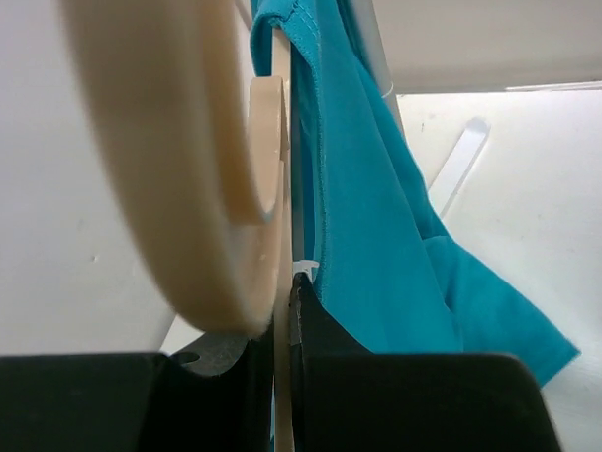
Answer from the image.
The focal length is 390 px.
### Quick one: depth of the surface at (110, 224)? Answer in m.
Depth: 0.508 m.

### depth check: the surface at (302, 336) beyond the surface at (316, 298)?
no

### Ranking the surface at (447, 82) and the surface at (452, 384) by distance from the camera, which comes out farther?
The surface at (447, 82), by depth.

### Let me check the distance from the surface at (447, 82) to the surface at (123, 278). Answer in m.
0.576 m or so.

